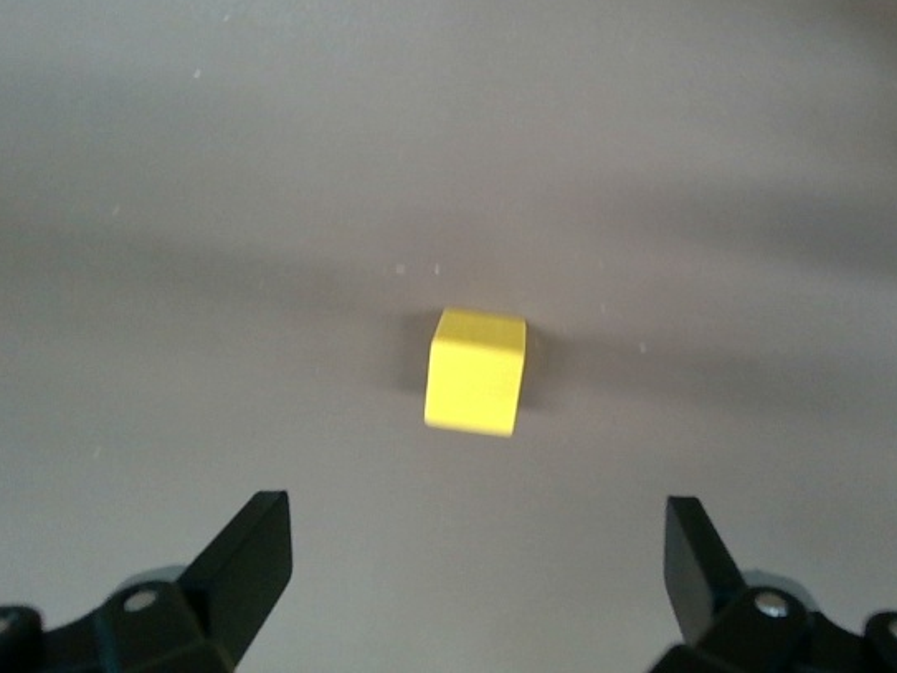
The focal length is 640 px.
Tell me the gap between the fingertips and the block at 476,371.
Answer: The separation between the fingertips and the block at 476,371 measures 180 mm.
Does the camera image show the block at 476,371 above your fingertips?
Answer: Yes.
